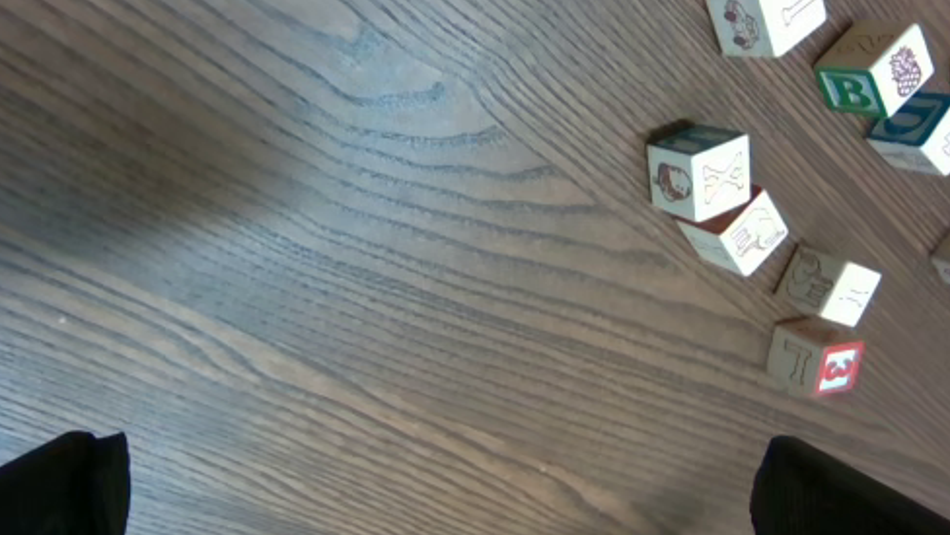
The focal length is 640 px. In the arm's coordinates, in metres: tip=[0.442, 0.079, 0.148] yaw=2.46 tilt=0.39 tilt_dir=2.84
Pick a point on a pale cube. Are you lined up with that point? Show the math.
Pale cube: pixel (762, 0)
Where the gripper would land: (266, 216)
Error right in the picture ~ 0.188 m
Error up in the picture ~ 0.079 m
Picture right, in the arm's axes = (cos(yaw), sin(yaw)) = (cos(2.46), sin(2.46)) = (-0.777, 0.630)
Picture up, in the arm's axes = (-sin(yaw), cos(yaw)) = (-0.630, -0.777)
Move = error right * picture right + error up * picture up = 0.188 * (-0.777, 0.630) + 0.079 * (-0.630, -0.777) = (-0.196, 0.057) m
New position = tip + move = (0.442, 0.079) + (-0.196, 0.057) = (0.246, 0.136) m
Length of the move = sqrt((-0.196)**2 + 0.057**2) = 0.204 m
Lined up (within 0.02 m)? 0.204 >= 0.02, so no
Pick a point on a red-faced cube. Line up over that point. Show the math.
Red-faced cube: pixel (814, 351)
Where the gripper would land: (266, 216)
Error right in the picture ~ 0.274 m
Error up in the picture ~ -0.090 m
Picture right, in the arm's axes = (cos(yaw), sin(yaw)) = (cos(2.46), sin(2.46)) = (-0.777, 0.630)
Picture up, in the arm's axes = (-sin(yaw), cos(yaw)) = (-0.630, -0.777)
Move = error right * picture right + error up * picture up = 0.274 * (-0.777, 0.630) + (-0.090) * (-0.630, -0.777) = (-0.156, 0.243) m
New position = tip + move = (0.442, 0.079) + (-0.156, 0.243) = (0.286, 0.322) m
Length of the move = sqrt((-0.156)**2 + 0.243**2) = 0.289 m
Lined up to begin with (within 0.02 m)? 0.289 >= 0.02, so no
